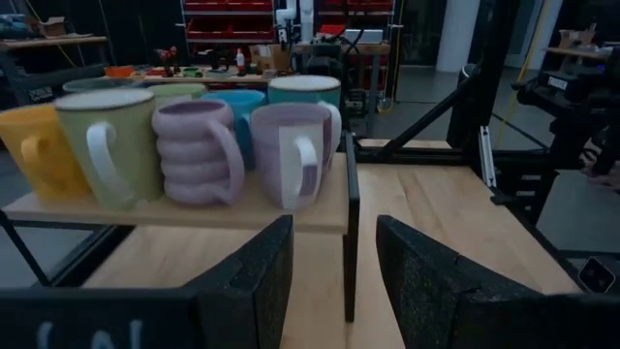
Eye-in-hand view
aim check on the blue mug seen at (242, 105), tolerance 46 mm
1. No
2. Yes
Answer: 1
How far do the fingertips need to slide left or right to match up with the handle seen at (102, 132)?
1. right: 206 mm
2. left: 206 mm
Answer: 2
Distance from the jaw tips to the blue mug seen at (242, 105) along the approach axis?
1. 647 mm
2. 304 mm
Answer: 2
